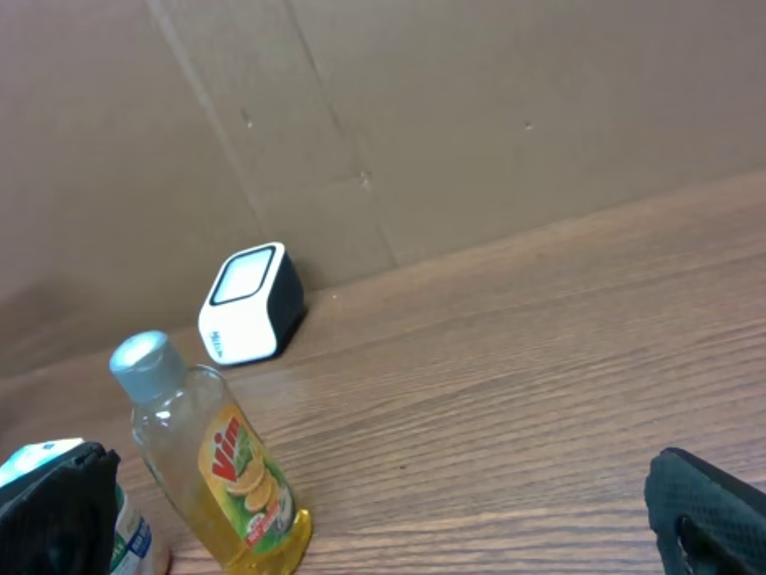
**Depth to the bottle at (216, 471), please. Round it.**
Roughly 28 centimeters

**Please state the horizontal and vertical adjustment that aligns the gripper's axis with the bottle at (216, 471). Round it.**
10 centimeters left / 14 centimeters down

